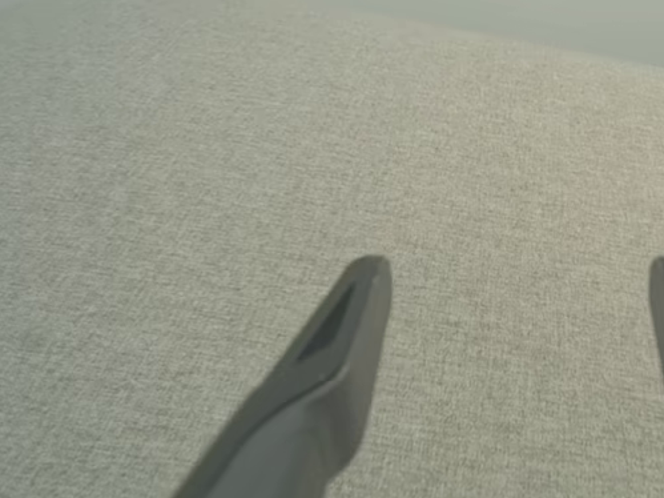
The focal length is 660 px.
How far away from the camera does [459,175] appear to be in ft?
0.92

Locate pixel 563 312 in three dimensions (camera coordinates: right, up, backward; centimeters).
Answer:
(8.0, -2.3, -21.9)

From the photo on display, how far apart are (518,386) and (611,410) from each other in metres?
0.03

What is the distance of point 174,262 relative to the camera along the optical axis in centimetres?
24.4

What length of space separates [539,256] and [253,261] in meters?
0.10

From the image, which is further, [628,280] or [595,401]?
[628,280]

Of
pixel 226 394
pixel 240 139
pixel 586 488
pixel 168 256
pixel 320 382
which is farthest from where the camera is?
pixel 240 139

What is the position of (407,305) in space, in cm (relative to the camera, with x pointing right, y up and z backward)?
(2.6, -2.0, -22.4)

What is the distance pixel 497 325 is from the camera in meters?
0.22

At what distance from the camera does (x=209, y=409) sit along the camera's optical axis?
0.655 ft

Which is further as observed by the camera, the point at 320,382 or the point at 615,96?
the point at 615,96

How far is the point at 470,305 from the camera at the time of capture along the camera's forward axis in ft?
0.73

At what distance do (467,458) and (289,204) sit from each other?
0.411 ft

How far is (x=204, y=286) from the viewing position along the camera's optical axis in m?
0.23

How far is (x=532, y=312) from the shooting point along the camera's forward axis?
219mm

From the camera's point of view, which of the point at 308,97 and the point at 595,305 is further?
the point at 308,97

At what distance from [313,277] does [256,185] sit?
5.8 centimetres

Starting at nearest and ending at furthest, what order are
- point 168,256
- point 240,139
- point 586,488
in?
point 586,488, point 168,256, point 240,139

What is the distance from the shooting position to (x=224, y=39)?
0.38m

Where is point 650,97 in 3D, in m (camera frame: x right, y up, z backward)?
(0.182, 0.088, -0.350)

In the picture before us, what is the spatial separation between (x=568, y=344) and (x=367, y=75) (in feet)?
0.66

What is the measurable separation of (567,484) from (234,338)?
0.11m

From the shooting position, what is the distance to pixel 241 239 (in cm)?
25.1
